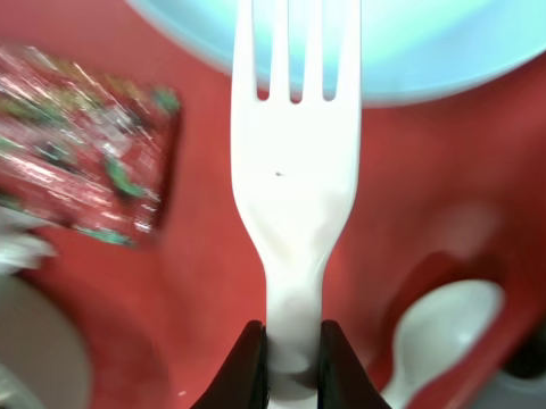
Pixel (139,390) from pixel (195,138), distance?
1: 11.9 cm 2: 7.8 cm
1
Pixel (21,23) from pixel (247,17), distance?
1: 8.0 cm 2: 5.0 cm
1
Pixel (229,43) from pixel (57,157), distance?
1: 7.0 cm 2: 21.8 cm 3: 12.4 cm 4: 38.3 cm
1
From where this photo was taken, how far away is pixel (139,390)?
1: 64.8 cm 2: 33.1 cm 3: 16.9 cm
3
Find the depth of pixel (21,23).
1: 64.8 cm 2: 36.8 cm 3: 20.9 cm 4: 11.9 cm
4
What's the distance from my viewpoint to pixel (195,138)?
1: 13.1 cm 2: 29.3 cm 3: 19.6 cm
1
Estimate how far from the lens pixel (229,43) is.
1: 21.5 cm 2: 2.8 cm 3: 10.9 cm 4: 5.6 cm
3
